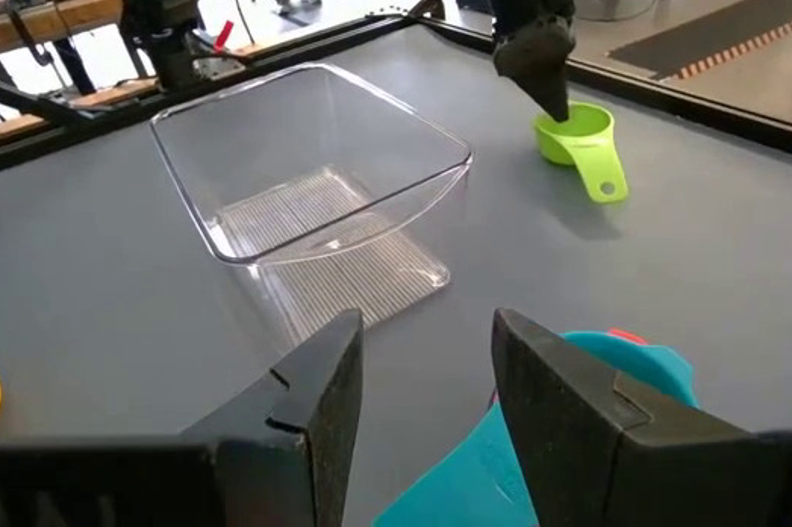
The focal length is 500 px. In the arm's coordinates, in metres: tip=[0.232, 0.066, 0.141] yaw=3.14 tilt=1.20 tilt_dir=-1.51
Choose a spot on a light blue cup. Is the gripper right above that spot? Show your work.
Light blue cup: pixel (471, 494)
Spot straight below the gripper: (471, 516)
Offset right in the image ≈ 0.001 m
Offset up in the image ≈ 0.007 m
Image right, in the arm's axes = (cos(yaw), sin(yaw)) = (cos(3.14), sin(3.14)) = (-1.000, 0.002)
Image up, in the arm's axes = (-sin(yaw), cos(yaw)) = (-0.002, -1.000)
Move = offset right × image right + offset up × image up = 0.001 × (-1.000, 0.002) + 0.007 × (-0.002, -1.000) = (-0.001, -0.007) m
New position = tip + move = (0.232, 0.066) + (-0.001, -0.007) = (0.231, 0.059) m
Length of the move = √((-0.001)² + (-0.007)²) = 0.007 m
Lined up (within 0.02 m)? 0.007 < 0.02, so yes
